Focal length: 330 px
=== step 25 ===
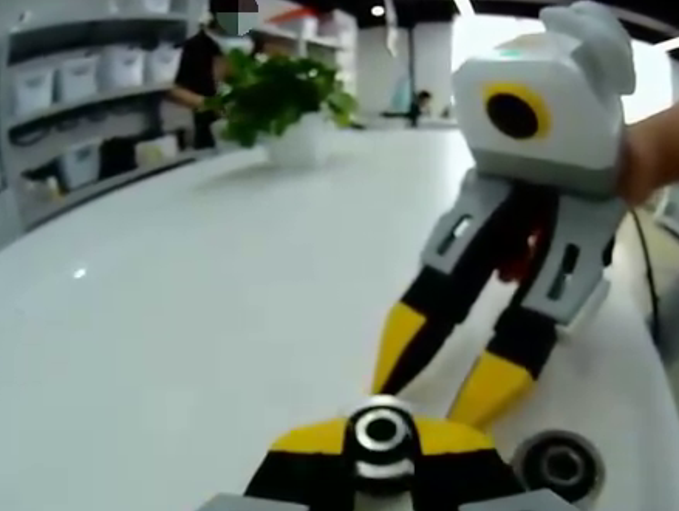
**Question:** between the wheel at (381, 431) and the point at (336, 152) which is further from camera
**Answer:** the point at (336, 152)

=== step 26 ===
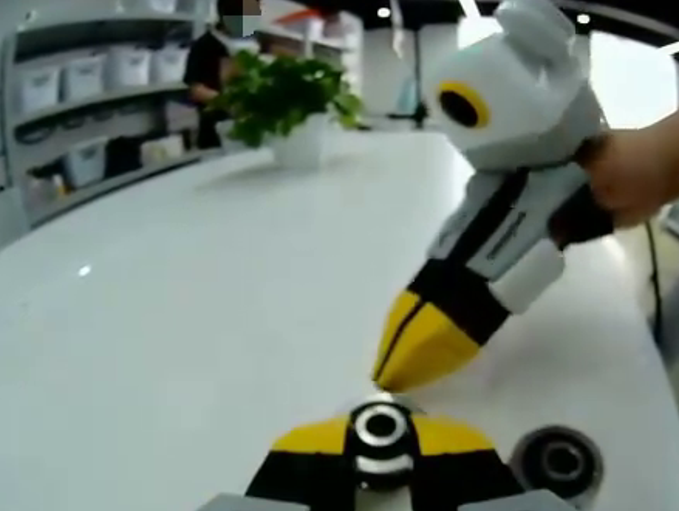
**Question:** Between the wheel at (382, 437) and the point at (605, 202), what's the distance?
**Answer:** 15.7 centimeters

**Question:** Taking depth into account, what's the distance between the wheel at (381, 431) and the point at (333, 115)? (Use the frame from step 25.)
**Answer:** 73.2 centimeters

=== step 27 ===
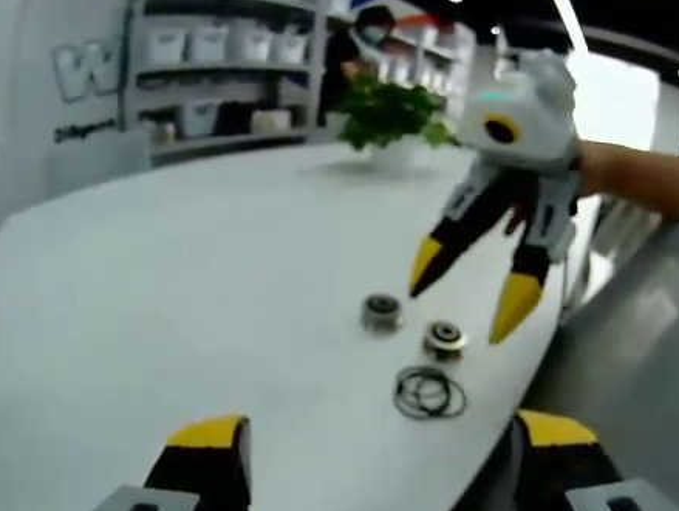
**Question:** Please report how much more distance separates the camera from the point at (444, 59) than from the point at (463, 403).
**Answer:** 345.0 centimeters

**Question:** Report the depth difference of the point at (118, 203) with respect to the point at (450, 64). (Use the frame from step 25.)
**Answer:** -355.7 centimeters

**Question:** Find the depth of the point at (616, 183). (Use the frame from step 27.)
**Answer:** 21.4 centimeters

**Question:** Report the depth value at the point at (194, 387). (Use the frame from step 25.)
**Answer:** 16.8 centimeters

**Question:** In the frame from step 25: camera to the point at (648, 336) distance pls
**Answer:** 15.3 centimeters

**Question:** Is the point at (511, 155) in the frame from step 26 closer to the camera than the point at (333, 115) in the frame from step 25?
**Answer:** yes

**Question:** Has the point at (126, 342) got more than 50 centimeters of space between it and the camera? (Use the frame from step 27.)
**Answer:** no

